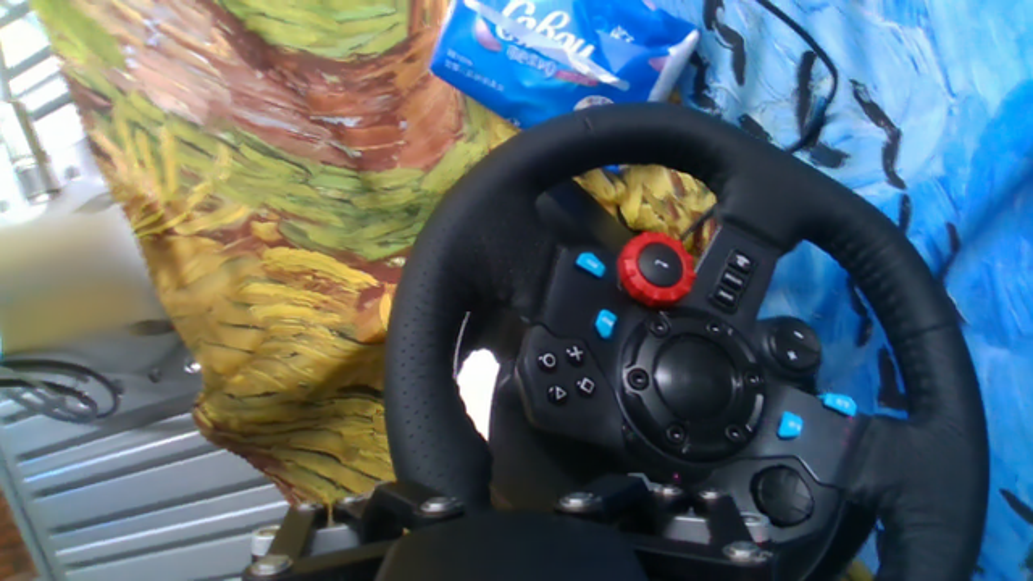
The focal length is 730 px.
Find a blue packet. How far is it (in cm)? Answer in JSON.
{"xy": [546, 57], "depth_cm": 42.8}
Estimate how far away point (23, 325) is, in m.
0.485
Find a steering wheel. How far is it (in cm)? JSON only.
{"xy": [694, 402], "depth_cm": 32.8}
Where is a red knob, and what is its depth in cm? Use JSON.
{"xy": [654, 260], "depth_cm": 33.9}
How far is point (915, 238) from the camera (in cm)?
43.9
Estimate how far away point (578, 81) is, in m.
0.427
